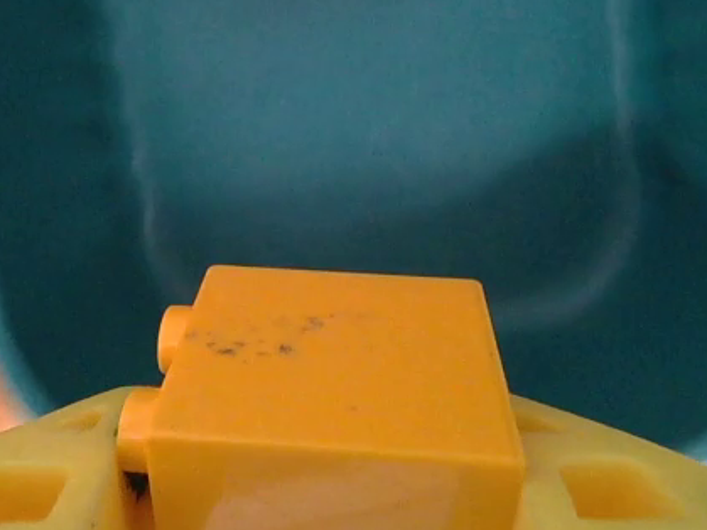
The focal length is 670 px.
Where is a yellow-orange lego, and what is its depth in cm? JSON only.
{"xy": [328, 429], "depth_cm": 6.4}
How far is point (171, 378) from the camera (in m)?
0.070
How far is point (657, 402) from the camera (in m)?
0.136
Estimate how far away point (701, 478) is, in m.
0.066
